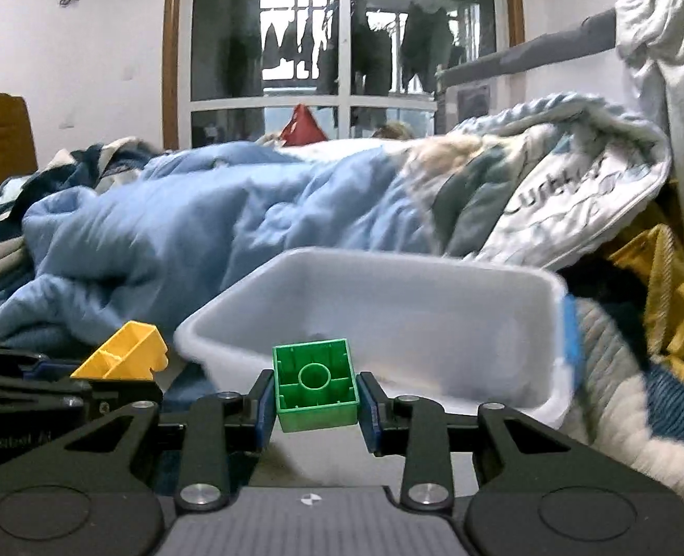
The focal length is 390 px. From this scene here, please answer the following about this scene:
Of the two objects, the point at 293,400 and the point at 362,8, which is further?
the point at 362,8

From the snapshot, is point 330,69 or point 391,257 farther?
point 330,69

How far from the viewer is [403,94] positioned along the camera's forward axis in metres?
2.493

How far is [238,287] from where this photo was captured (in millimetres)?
332

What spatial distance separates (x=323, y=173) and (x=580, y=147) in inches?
13.11

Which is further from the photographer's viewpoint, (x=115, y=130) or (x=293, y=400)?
(x=115, y=130)

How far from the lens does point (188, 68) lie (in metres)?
2.150

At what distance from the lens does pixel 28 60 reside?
1.376 meters

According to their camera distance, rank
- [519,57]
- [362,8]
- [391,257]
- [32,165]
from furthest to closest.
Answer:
[362,8] > [32,165] > [519,57] > [391,257]

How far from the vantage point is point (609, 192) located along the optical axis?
0.355 meters

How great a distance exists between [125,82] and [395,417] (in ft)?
8.766

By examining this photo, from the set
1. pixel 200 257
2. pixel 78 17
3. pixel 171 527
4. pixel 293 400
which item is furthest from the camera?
pixel 78 17

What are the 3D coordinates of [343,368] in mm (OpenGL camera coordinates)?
(1, -32, -136)

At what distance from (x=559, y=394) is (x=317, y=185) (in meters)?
0.370

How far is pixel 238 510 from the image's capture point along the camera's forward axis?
5.1 cm

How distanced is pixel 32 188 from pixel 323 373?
817mm

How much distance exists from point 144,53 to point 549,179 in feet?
8.268

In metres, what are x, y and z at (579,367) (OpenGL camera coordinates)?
(0.137, -0.050, -0.189)

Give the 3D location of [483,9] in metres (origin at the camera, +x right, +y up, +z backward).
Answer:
(1.031, 1.891, -2.137)

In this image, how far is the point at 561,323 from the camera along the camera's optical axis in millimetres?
225

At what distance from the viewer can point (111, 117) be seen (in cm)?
201.7

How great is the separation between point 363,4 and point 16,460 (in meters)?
2.837

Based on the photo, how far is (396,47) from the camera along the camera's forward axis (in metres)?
2.336
